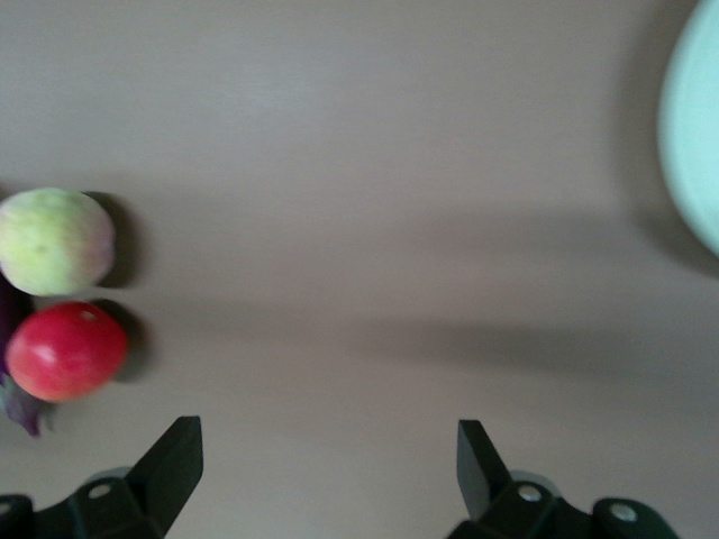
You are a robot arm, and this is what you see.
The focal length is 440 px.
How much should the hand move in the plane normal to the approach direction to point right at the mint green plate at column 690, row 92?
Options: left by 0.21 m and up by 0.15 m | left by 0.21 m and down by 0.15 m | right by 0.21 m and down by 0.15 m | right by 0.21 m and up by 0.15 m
right by 0.21 m and up by 0.15 m
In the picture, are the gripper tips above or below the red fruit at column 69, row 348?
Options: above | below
below
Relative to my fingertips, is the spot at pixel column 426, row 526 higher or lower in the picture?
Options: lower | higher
lower
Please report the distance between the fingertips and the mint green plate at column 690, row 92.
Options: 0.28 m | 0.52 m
0.28 m
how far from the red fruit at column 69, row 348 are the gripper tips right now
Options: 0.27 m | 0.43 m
0.27 m
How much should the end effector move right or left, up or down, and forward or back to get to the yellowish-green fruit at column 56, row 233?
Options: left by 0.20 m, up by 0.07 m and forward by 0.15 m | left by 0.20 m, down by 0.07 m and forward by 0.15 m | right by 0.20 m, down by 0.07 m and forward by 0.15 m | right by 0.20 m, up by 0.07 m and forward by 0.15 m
left by 0.20 m, up by 0.07 m and forward by 0.15 m
